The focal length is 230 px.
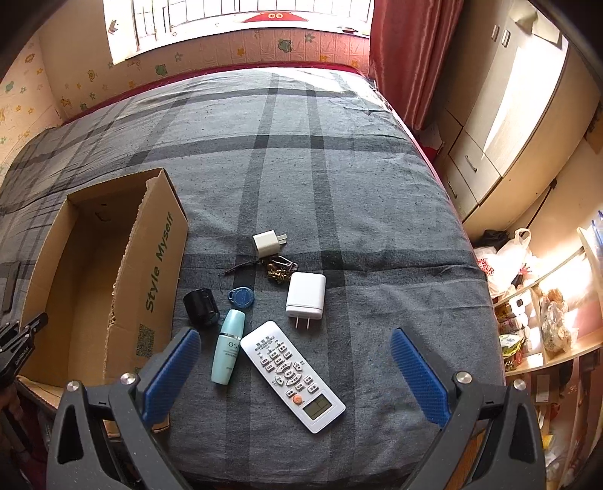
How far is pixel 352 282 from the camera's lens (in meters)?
0.29

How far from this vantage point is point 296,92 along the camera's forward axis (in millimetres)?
570

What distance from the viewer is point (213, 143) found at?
435mm

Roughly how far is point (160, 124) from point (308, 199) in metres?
0.52

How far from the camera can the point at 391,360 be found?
0.24 metres

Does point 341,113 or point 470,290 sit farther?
point 341,113

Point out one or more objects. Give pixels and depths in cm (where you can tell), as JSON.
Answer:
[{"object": "cluttered shelf", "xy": [543, 328]}, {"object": "large white charger", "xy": [306, 296], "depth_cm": 26.0}, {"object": "pale teal bottle", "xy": [227, 347], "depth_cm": 22.9}, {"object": "small white plug", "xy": [267, 243], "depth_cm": 29.5}, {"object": "black cap", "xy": [201, 307], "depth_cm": 24.1}, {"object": "blue key fob", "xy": [241, 298], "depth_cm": 27.2}]

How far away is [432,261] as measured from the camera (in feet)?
0.97

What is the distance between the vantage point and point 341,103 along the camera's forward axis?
0.54 meters

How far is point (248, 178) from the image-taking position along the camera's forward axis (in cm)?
37.9

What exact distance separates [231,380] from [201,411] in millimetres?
55

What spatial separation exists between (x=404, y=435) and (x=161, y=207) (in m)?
0.39

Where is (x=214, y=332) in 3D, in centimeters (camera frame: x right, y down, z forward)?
(-9.9, 8.4, 25.4)

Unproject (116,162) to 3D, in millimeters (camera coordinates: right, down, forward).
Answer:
(-463, -253, 419)

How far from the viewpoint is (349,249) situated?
31.2 centimetres

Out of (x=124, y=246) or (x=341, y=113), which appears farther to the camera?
(x=341, y=113)

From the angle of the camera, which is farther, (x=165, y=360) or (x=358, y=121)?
(x=358, y=121)

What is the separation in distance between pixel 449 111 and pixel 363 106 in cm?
79.3
